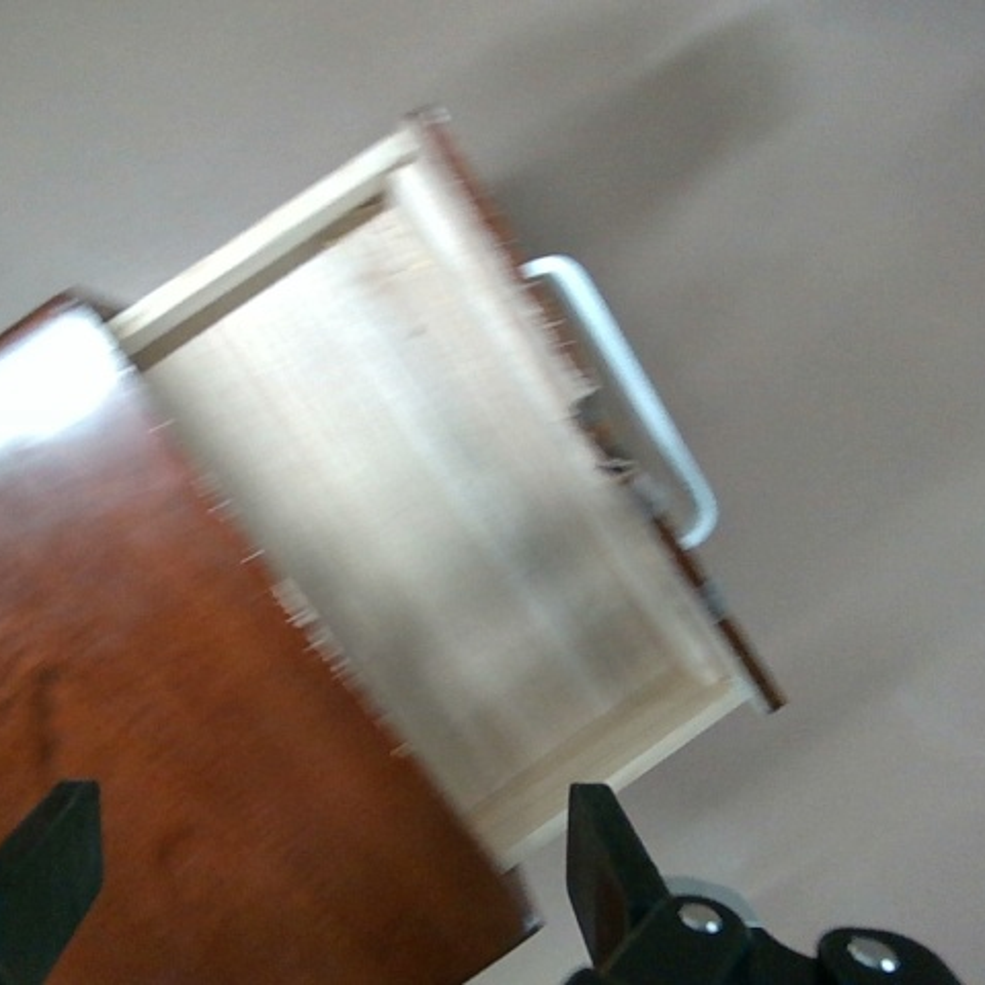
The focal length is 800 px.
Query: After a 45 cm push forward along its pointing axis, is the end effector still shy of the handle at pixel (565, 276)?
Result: nope
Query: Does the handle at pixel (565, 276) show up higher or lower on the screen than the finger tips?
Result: higher
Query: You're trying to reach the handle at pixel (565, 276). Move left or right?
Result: right
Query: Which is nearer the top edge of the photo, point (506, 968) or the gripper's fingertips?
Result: the gripper's fingertips
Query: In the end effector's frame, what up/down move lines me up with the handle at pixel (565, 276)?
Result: up by 15.2 cm
